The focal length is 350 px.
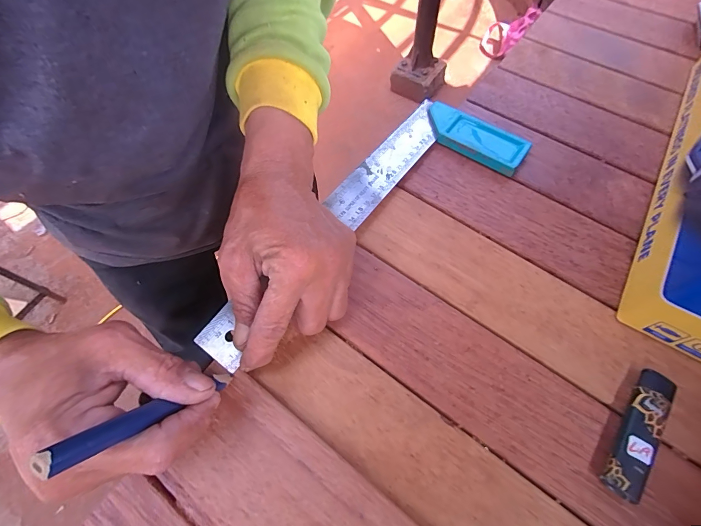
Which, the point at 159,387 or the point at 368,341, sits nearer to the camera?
the point at 159,387

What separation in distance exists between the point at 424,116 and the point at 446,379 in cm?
24.4

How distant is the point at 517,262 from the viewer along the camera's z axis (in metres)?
0.269

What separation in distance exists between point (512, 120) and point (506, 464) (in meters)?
0.298

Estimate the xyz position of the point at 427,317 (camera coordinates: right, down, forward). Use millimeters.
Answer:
(56, 39, 250)

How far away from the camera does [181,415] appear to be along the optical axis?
0.167 meters

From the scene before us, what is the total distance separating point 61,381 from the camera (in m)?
0.156

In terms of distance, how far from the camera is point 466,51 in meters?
1.747

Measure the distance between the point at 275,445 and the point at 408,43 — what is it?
2.036 m

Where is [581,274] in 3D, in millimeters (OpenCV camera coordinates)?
(177, 9, 264)

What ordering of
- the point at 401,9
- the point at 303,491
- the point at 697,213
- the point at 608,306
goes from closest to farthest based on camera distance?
the point at 303,491, the point at 697,213, the point at 608,306, the point at 401,9

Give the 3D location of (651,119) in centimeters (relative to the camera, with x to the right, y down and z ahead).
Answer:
(29.2, -14.0, 33.6)

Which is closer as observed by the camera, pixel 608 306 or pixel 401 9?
pixel 608 306

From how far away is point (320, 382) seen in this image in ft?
0.752

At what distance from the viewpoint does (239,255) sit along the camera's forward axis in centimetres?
20.5

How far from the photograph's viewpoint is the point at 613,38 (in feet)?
1.298

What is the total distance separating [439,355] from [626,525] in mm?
133

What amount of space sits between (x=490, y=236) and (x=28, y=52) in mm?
301

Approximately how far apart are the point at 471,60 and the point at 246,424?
200.5 cm

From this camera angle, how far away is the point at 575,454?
0.210 metres

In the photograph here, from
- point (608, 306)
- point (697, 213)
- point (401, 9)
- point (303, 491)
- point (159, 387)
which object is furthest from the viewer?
point (401, 9)

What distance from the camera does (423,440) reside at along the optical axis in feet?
0.698
